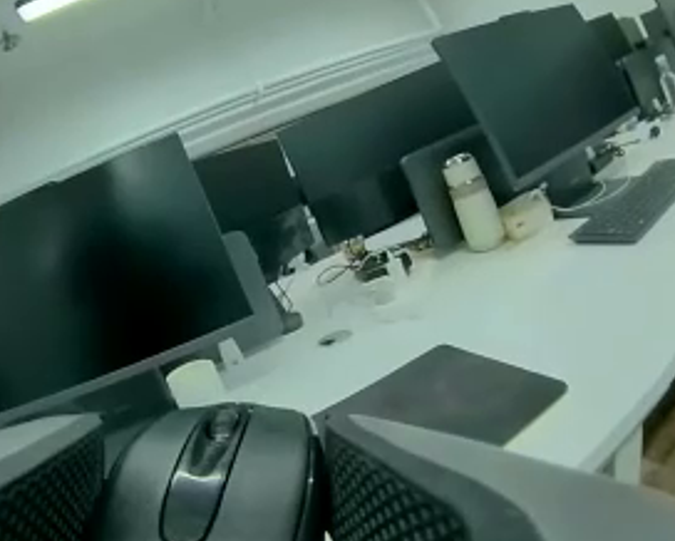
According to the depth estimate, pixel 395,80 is 105cm from the camera.
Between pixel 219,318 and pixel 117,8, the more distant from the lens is pixel 117,8.
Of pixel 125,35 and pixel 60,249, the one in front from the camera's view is pixel 60,249.
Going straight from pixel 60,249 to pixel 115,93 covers 344cm.
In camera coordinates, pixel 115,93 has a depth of 292cm.
